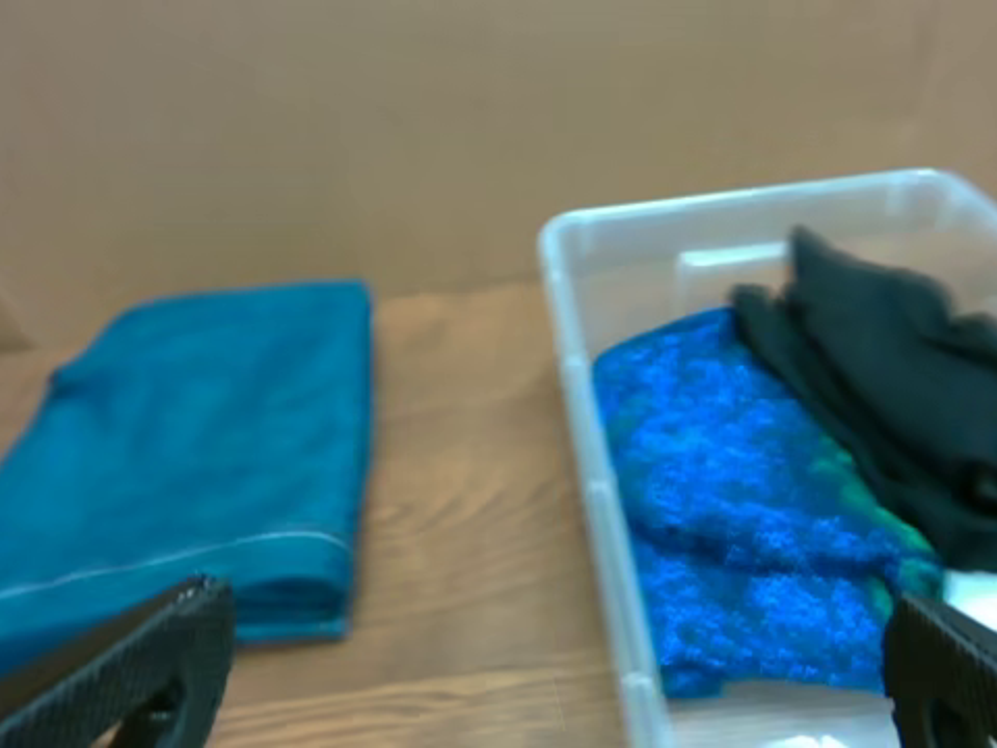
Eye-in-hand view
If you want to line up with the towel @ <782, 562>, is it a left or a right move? With respect to the fingers, the towel @ <782, 562> is located on the right.
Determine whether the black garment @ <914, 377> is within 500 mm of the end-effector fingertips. yes
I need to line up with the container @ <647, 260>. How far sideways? Measured left/right from the fingertips, the container sits 61 mm to the right.
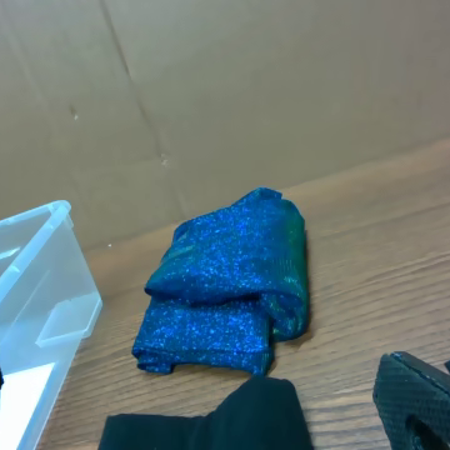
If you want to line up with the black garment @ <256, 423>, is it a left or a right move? With respect to the fingers, the black garment @ <256, 423> is located on the right.
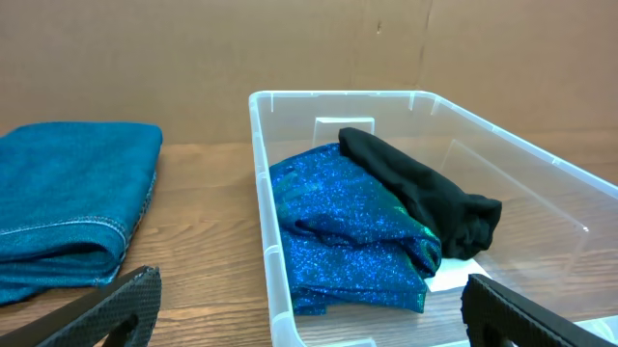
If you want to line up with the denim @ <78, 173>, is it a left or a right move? With respect to the fingers, the denim @ <78, 173> is located on the left.
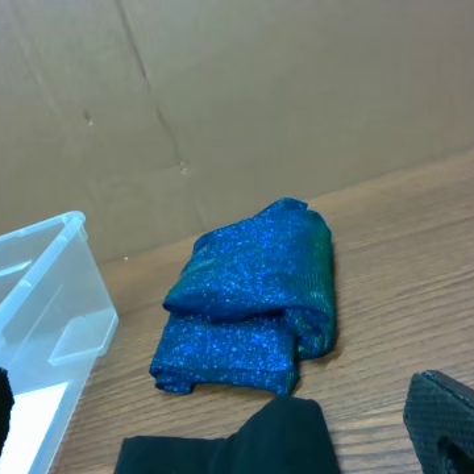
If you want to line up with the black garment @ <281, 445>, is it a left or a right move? With respect to the fingers, the black garment @ <281, 445> is located on the right.
